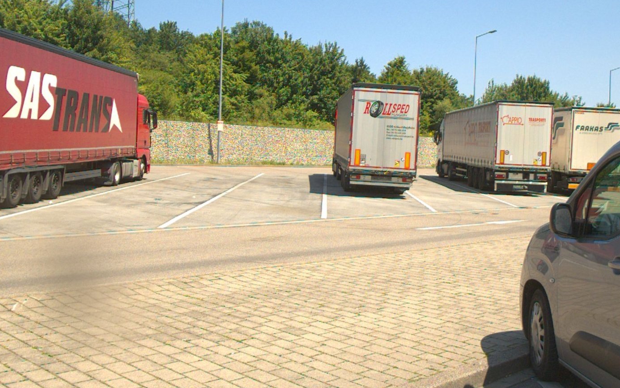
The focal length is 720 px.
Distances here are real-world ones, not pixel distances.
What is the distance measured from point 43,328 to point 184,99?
4526cm

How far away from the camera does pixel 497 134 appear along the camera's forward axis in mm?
31732

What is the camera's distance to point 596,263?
171 inches

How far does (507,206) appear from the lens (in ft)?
83.1

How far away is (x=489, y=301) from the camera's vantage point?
7448 millimetres

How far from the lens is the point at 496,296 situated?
7.66 m

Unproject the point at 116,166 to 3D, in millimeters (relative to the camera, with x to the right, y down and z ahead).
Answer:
(-6950, -951, 26343)

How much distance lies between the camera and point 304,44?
203 feet

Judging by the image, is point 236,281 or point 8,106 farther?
point 8,106

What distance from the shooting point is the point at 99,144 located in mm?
23934

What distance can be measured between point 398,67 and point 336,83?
1130cm

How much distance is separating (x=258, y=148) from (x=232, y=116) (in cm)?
303

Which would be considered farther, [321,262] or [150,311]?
[321,262]

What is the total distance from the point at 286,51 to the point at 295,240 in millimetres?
45405

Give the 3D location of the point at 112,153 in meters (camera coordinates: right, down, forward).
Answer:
(-6.83, -1.35, 25.26)

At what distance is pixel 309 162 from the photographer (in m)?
54.4

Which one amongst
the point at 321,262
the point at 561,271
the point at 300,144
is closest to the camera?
the point at 561,271

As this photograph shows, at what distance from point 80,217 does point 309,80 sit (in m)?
44.2

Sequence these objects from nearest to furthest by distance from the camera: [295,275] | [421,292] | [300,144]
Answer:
[421,292] → [295,275] → [300,144]

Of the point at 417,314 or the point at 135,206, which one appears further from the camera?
the point at 135,206

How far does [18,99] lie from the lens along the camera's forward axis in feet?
57.7

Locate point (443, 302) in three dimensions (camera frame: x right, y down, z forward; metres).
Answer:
(1.36, 1.05, 7.33)

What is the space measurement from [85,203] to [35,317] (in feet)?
46.8
